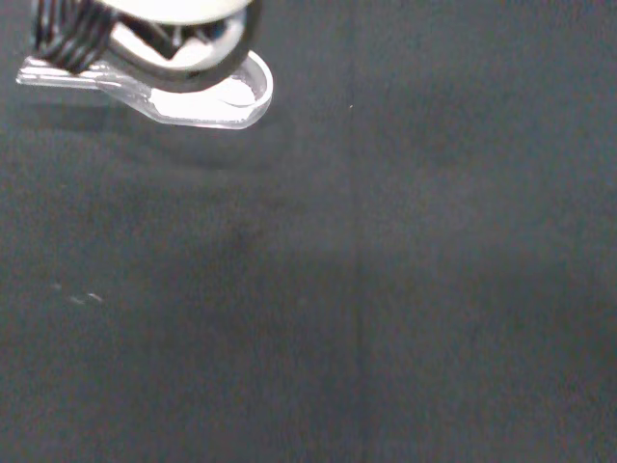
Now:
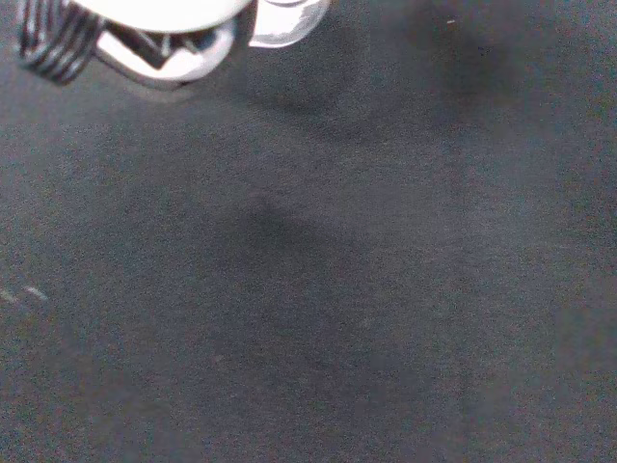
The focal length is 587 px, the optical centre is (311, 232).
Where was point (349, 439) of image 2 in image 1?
[293, 368]
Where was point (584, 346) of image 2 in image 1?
[430, 307]
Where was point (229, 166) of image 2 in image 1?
[212, 209]
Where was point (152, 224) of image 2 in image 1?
[165, 249]
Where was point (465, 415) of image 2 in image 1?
[361, 350]
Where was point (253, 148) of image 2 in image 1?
[226, 197]
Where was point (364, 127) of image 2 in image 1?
[297, 180]
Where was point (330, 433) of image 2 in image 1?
[282, 366]
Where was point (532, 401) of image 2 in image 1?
[400, 340]
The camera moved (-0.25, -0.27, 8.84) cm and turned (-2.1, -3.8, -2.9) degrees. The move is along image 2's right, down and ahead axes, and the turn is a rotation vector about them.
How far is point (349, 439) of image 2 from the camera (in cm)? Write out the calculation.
In image 1: (293, 368)
Lens distortion: small
Without the rotation = (293, 368) rotated by (2.1, 3.8, 2.9) degrees = (326, 345)
Shift in y = 345 - 439 = -94 px
Pixels from centre = 345 - 232 = 113 px
Depth = (focal length * move down - pixels from centre * move ahead) / shift = (587 * (-0.27) - 113 * 8.84) / (-94) = (-158.49 - 998.92) / (-94) = -1157.41 / (-94) = 12.3 cm
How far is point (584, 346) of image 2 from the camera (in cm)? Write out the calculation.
In image 1: (430, 307)
Lens distortion: small
Without the rotation = (430, 307) rotated by (2.1, 3.8, 2.9) degrees = (467, 293)
Shift in x = 467 - 584 = -117 px
Pixels from centre = 467 - 311 = 156 px
Depth = (focal length * move right - pixels from centre * move ahead) / shift = (587 * (-0.25) - 156 * 8.84) / (-117) = (-146.75 - 1379.04) / (-117) = -1525.79 / (-117) = 13.0 cm
